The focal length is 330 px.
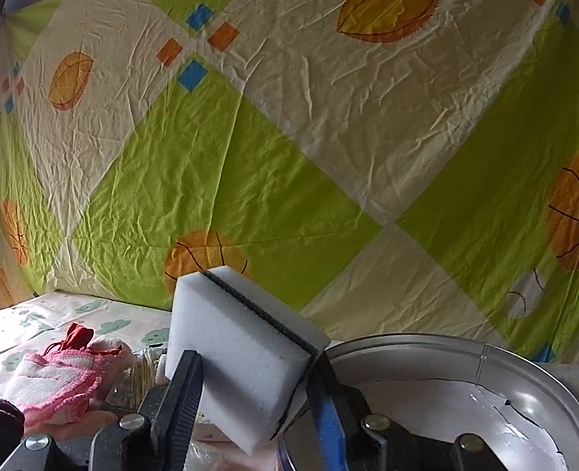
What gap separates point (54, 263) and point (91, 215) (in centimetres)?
18.3

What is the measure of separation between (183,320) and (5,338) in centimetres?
51.2

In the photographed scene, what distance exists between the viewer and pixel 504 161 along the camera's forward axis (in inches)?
13.48

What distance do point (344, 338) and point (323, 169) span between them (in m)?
0.237

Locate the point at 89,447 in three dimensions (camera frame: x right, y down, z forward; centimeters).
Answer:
(-4.7, 5.0, 5.5)

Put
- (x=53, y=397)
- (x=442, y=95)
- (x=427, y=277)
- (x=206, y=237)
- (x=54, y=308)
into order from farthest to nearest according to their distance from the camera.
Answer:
(x=54, y=308), (x=206, y=237), (x=427, y=277), (x=442, y=95), (x=53, y=397)

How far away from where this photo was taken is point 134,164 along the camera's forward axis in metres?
0.459

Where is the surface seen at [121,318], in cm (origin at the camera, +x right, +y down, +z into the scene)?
(-28.8, 13.9, 49.6)

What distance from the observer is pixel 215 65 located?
15.76 inches

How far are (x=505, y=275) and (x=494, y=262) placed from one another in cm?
2.5

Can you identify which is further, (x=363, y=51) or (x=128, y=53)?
(x=128, y=53)

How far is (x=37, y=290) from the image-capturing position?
0.623 metres

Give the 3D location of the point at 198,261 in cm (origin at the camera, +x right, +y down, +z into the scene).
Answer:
(-13.0, 3.6, 45.8)

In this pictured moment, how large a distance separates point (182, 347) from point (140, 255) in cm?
42.4

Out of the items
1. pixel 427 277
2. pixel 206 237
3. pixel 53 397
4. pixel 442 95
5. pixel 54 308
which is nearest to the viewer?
pixel 53 397

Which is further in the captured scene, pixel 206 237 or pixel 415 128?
pixel 206 237

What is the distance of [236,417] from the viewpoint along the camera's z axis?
0.347ft

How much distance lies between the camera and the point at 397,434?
0.213ft

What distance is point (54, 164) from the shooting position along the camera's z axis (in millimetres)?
512

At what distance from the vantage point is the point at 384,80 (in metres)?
0.352

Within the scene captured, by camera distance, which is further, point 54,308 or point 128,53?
point 54,308

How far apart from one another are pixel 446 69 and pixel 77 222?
640 mm

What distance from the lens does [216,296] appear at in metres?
0.109
